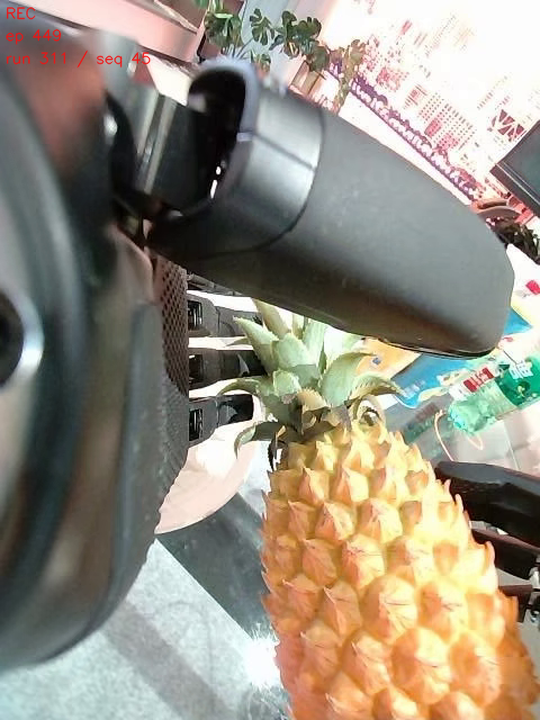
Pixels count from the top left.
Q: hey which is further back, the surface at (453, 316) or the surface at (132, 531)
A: surface at (453, 316)
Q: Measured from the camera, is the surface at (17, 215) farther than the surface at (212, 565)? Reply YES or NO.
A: NO.
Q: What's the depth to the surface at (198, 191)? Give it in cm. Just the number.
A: 5.8
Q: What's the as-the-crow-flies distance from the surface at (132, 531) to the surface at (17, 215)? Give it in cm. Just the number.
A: 4.7
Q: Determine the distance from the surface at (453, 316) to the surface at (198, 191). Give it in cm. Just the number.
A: 6.3
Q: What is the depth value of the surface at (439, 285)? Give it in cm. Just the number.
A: 7.5
